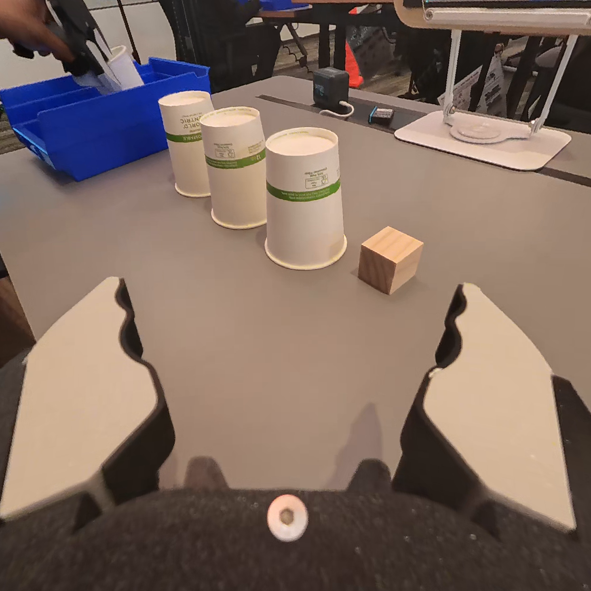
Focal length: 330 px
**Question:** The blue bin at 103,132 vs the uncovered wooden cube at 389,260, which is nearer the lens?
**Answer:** The uncovered wooden cube

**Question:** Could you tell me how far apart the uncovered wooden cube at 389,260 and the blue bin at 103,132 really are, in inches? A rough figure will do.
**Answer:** Approx. 19 inches

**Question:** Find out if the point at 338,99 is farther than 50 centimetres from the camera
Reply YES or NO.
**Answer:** YES

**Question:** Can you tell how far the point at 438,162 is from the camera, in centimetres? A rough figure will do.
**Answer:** Approx. 48 centimetres

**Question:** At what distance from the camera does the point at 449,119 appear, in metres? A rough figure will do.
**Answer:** Approx. 0.57 metres

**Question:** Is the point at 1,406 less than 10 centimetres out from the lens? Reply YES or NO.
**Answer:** YES

